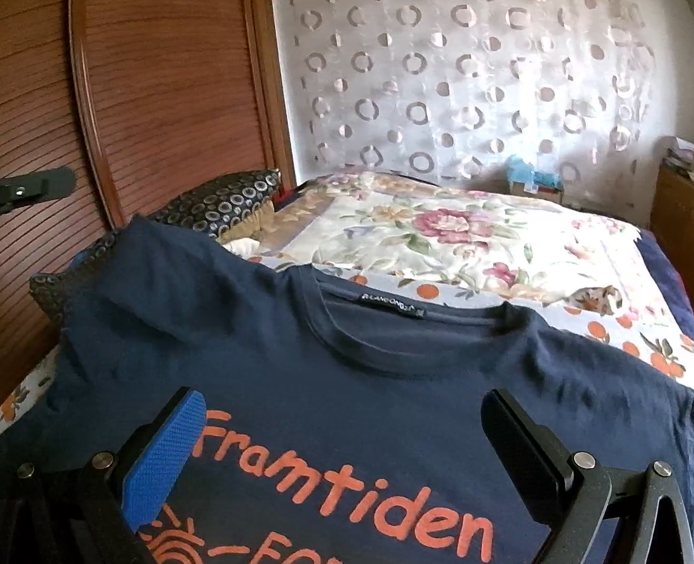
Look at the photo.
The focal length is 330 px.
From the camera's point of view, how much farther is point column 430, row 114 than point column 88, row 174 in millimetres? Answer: 1115
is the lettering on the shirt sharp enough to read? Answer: Yes, the big printed letters are clear enough to read.
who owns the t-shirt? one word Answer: Unknown
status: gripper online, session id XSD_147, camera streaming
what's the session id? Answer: The session id is XSD_147.
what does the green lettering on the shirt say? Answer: It's orange, and reads "Framtiden".
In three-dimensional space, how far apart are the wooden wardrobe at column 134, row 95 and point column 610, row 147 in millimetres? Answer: 2141
